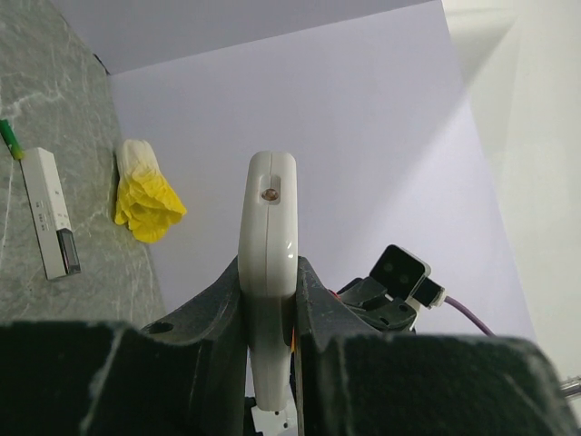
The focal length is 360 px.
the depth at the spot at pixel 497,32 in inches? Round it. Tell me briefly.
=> Approximately 40 inches.
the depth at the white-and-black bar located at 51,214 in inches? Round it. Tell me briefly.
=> Approximately 16 inches.
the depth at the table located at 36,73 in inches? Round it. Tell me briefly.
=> Approximately 20 inches.
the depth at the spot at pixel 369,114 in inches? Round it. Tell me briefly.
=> Approximately 35 inches.
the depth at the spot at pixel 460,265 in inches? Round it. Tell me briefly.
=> Approximately 34 inches.
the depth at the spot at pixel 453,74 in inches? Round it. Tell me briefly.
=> Approximately 37 inches.
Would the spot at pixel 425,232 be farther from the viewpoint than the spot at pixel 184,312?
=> yep
